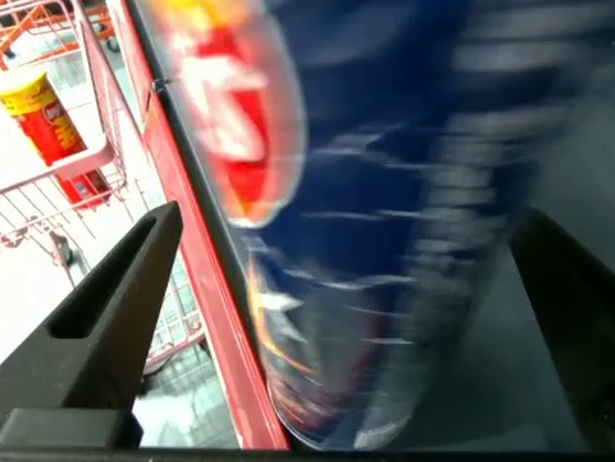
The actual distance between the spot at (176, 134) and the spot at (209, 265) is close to 119 mm.
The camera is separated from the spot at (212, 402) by 1064 mm.
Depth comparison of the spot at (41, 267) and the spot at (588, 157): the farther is the spot at (41, 267).
